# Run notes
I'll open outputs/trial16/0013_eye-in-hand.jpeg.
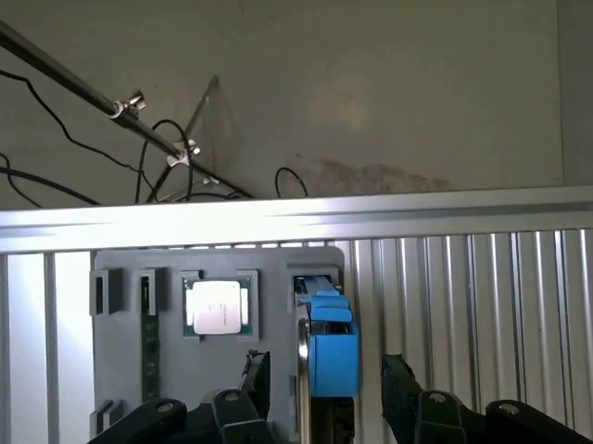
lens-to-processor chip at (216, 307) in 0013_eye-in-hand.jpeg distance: 28.7 centimeters
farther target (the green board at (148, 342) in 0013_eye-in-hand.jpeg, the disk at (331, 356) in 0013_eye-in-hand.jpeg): The green board
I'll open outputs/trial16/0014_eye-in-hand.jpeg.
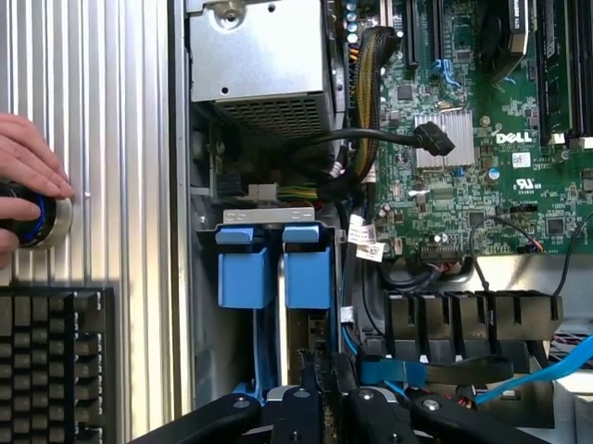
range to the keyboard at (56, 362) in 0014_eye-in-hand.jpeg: 32.4 centimeters
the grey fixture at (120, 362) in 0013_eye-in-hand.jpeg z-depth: 29.7 centimeters
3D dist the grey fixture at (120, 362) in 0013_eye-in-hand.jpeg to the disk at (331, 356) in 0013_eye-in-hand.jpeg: 22.3 centimeters
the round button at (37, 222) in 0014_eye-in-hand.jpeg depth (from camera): 33.6 centimeters
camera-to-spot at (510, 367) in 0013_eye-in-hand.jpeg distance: 31.2 centimeters
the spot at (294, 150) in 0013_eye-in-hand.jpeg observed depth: 114.7 centimeters
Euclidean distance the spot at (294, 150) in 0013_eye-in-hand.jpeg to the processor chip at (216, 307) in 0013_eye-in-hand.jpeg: 91.4 centimeters
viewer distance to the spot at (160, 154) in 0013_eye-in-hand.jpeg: 114.0 centimeters
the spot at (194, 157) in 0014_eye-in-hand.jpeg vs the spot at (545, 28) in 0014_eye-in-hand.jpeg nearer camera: The spot at (194, 157) in 0014_eye-in-hand.jpeg
